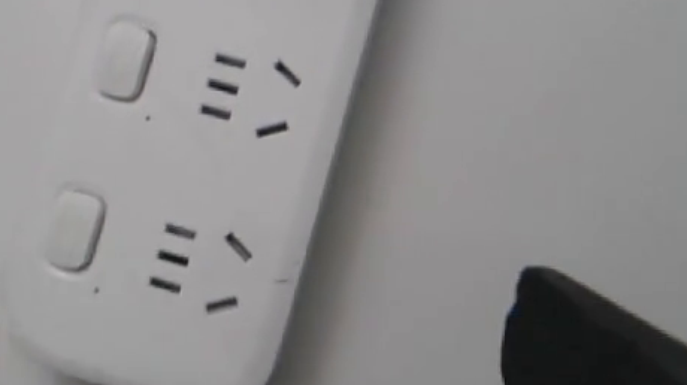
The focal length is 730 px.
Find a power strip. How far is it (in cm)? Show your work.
Position in the image: (203, 97)
Edge pixels: (76, 56), (339, 130)
Apparent size = √((339 - 76)² + (130 - 56)²) = 273 px
Actual size ≈ 6.6 cm
Depth = focal length · actual size / apparent size = 730 · 6.6 / 273 = 17.6 cm
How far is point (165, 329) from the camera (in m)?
0.17
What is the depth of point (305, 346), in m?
0.19
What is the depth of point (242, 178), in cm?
16.9
